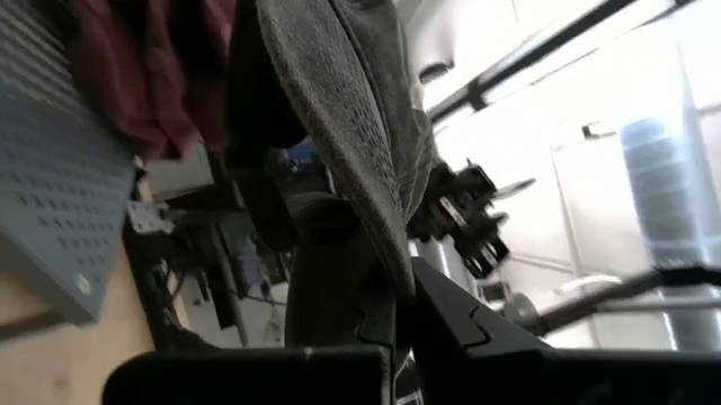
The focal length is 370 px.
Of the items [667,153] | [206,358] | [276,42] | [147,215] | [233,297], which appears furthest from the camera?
[667,153]

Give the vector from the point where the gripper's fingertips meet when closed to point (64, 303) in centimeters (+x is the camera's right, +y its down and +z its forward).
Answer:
(-18.1, 3.7, 9.7)

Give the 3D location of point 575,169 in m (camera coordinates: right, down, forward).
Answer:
(1.403, -0.245, 2.405)

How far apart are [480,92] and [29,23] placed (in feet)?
6.886

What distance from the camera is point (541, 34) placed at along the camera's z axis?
5.144 feet

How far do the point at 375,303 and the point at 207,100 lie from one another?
34.2 cm

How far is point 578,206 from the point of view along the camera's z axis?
96.98 inches

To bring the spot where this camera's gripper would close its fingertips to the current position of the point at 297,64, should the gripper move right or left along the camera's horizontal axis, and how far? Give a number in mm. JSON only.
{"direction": "left", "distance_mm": 25}

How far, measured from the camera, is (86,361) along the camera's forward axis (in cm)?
42.7

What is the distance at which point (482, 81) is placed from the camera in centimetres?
202.0

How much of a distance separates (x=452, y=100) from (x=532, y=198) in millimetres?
1078

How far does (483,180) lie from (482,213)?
43 millimetres

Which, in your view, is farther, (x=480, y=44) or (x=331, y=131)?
(x=480, y=44)

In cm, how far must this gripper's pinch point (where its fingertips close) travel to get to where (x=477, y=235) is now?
34.7

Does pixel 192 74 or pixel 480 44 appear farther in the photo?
pixel 480 44

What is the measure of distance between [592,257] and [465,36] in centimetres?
210.9

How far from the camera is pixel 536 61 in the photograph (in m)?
1.609

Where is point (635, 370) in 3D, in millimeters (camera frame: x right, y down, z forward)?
(27, 16, 35)

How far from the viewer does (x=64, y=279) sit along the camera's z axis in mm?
205

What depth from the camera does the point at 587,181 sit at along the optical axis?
2339 mm

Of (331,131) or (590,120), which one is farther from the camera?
(590,120)

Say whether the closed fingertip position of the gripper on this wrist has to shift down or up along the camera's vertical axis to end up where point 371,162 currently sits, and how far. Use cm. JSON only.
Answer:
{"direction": "up", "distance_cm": 3.0}

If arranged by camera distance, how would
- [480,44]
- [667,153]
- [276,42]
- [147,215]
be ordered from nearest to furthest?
[276,42] → [147,215] → [667,153] → [480,44]

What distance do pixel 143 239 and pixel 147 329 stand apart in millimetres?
155

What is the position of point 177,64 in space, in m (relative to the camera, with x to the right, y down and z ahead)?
(-0.170, -0.130, 0.331)

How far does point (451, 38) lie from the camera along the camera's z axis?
3435 millimetres

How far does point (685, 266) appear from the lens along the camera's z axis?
0.740 metres
